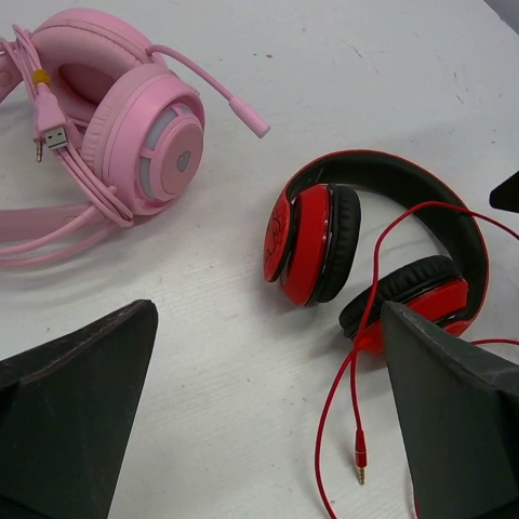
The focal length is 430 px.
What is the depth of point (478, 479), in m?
0.074
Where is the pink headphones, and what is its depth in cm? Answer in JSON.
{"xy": [118, 118], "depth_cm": 26.1}
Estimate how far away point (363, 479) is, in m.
0.278
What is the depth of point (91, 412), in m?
0.102
